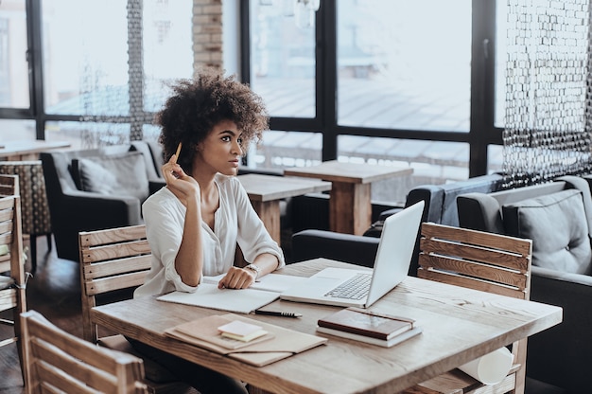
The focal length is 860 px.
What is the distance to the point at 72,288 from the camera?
17.6ft

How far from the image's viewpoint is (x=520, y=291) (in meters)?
2.69

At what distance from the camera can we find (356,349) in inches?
75.4

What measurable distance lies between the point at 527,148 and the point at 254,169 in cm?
224

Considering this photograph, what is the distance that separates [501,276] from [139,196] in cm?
354

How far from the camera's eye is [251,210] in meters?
2.85

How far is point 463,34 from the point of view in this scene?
559cm

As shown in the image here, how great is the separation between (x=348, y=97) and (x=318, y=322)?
14.4 ft

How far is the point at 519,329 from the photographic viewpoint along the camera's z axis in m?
2.12

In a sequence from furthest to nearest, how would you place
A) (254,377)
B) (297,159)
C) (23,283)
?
1. (297,159)
2. (23,283)
3. (254,377)

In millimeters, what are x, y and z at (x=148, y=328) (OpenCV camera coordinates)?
(-360, 318, 2078)

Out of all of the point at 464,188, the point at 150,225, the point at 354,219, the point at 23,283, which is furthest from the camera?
the point at 354,219

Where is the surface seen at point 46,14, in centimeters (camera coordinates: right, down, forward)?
(-235, -171, 805)

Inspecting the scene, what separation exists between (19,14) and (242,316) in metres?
6.79

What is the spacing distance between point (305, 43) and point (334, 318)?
4.70 meters

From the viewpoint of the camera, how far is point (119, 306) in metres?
2.28

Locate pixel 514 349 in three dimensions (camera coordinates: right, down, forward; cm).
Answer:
(66, 46, 258)

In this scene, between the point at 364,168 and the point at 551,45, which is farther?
the point at 364,168

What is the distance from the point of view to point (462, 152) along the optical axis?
5.68 meters

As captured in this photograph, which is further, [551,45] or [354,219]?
[354,219]

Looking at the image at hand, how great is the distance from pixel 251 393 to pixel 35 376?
1.87 feet

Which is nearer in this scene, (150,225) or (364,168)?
(150,225)

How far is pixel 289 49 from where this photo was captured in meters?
6.67
